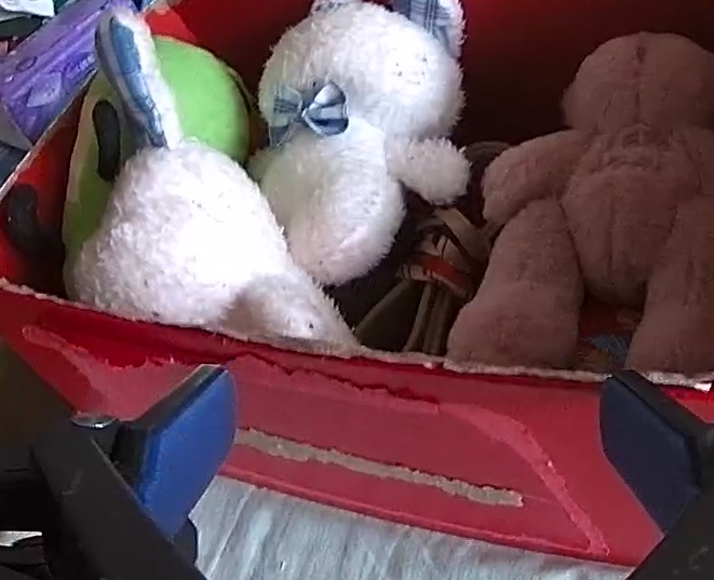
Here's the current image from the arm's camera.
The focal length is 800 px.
| distance between the spot at (x=220, y=39) and the spot at (x=498, y=315) (millimetres) | 229 |
| the spot at (x=157, y=11) distance from viewpoint (millimetres) | 371 |
| the spot at (x=671, y=200) observed depth (millimetres) | 236 |
| the spot at (x=426, y=191) / the spot at (x=591, y=521) distance (millimetres) | 124 |
